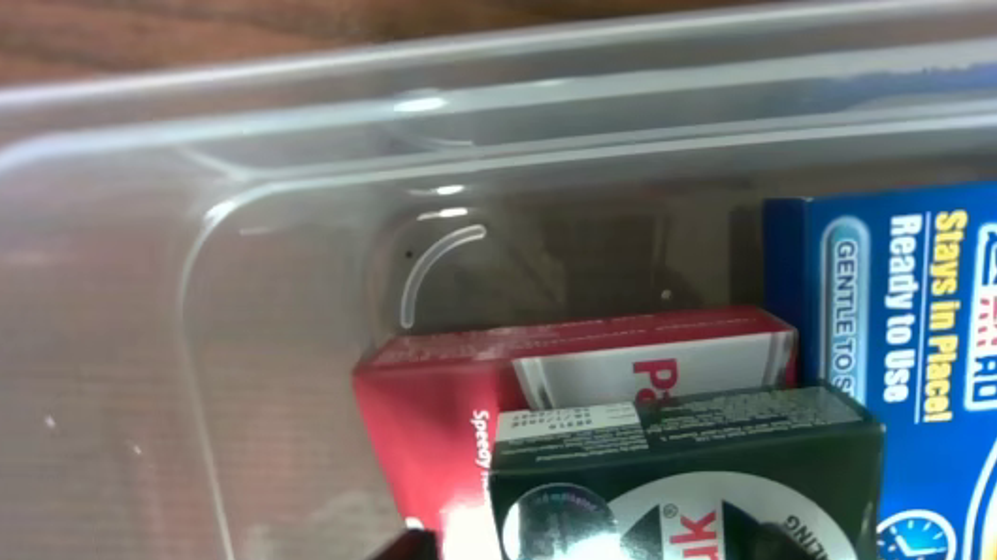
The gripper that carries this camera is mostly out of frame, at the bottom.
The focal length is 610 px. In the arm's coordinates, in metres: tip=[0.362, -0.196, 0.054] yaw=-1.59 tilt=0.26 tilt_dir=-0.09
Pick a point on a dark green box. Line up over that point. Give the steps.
Dark green box: pixel (639, 487)
Going straight down, the gripper lands at: (572, 544)
Gap right in the image ≈ 0.011 m
Gap up in the image ≈ 0.010 m
Image right, in the arm's axes = (cos(yaw), sin(yaw)) = (cos(-1.59), sin(-1.59)) = (-0.019, -1.000)
Image up, in the arm's axes = (-sin(yaw), cos(yaw)) = (1.000, -0.019)
Move = gap right · image right + gap up · image up = 0.011 · (-0.019, -1.000) + 0.010 · (1.000, -0.019) = (0.010, -0.011) m
Target = tip + move = (0.362, -0.196) + (0.010, -0.011) = (0.372, -0.207) m
Distance to move = √(0.010² + (-0.011)²) = 0.015 m
Lined up to begin with (within 0.02 m)? 0.015 < 0.02, so yes
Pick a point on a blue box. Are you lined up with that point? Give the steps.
Blue box: pixel (975, 295)
Going straight down, the gripper lands at: (572, 544)
Gap right in the image ≈ 0.077 m
Gap up in the image ≈ 0.037 m
Image right, in the arm's axes = (cos(yaw), sin(yaw)) = (cos(-1.59), sin(-1.59)) = (-0.019, -1.000)
Image up, in the arm's axes = (-sin(yaw), cos(yaw)) = (1.000, -0.019)
Move = gap right · image right + gap up · image up = 0.077 · (-0.019, -1.000) + 0.037 · (1.000, -0.019) = (0.036, -0.078) m
Target = tip + move = (0.362, -0.196) + (0.036, -0.078) = (0.398, -0.274) m
Distance to move = √(0.036² + (-0.078)²) = 0.086 m
Lined up (within 0.02 m)? 0.086 ≥ 0.02, so no
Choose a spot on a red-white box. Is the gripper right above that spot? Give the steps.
Red-white box: pixel (438, 383)
Going straight down, the gripper lands at: (572, 544)
Gap right in the image ≈ -0.025 m
Gap up in the image ≈ 0.021 m
Image right, in the arm's axes = (cos(yaw), sin(yaw)) = (cos(-1.59), sin(-1.59)) = (-0.019, -1.000)
Image up, in the arm's axes = (-sin(yaw), cos(yaw)) = (1.000, -0.019)
Move = gap right · image right + gap up · image up = -0.025 · (-0.019, -1.000) + 0.021 · (1.000, -0.019) = (0.021, 0.025) m
Target = tip + move = (0.362, -0.196) + (0.021, 0.025) = (0.383, -0.171) m
Distance to move = √(0.021² + 0.025²) = 0.033 m
Lined up (within 0.02 m)? 0.033 ≥ 0.02, so no
